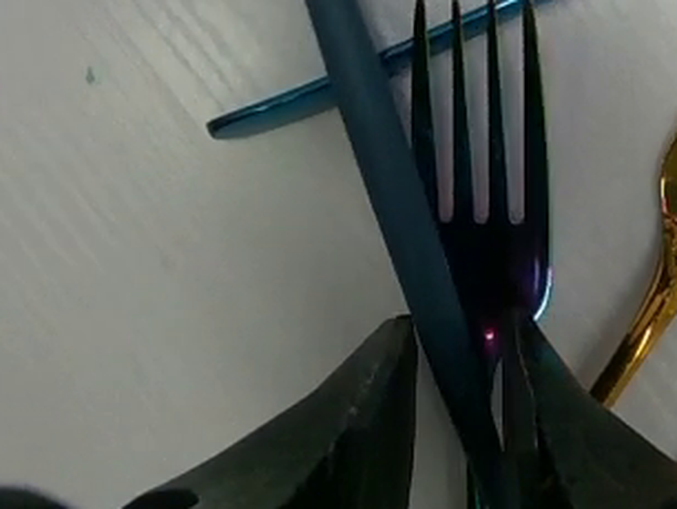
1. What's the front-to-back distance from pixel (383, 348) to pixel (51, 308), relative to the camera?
about 4 centimeters
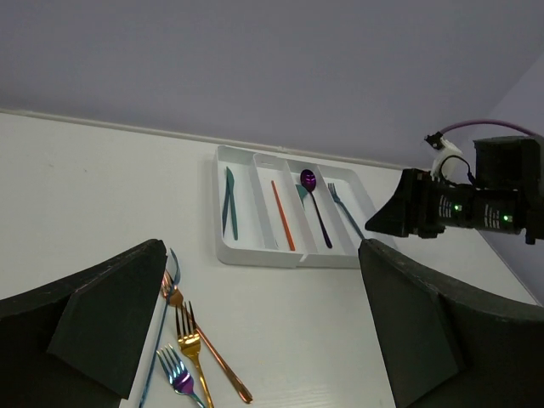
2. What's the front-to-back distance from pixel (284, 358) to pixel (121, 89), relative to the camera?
about 21 centimeters
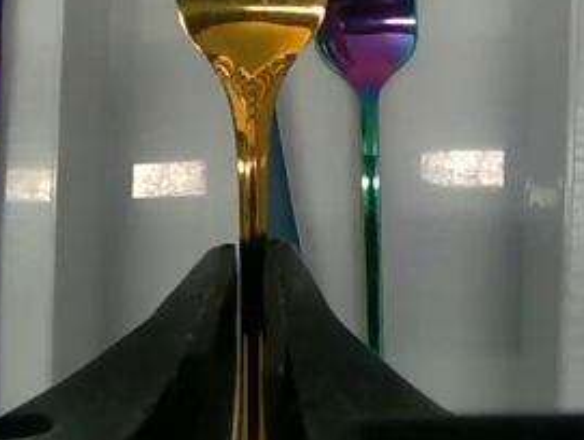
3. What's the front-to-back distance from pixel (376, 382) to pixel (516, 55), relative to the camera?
about 10 centimeters
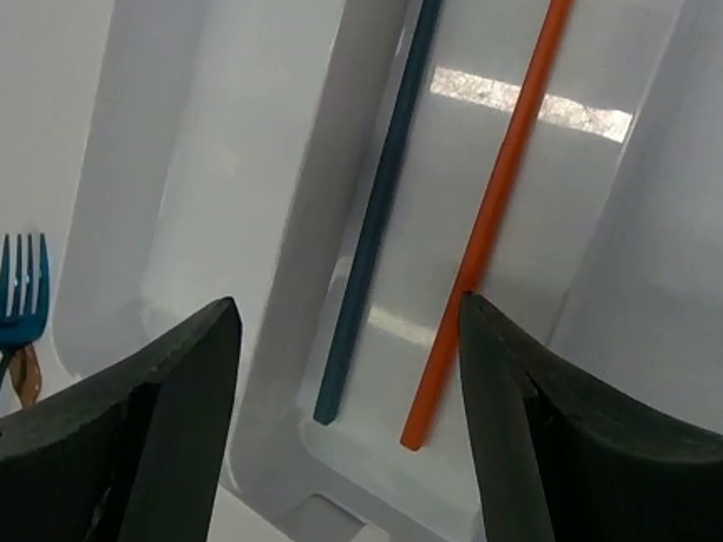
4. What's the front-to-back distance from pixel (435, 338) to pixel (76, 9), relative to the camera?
about 7 centimeters
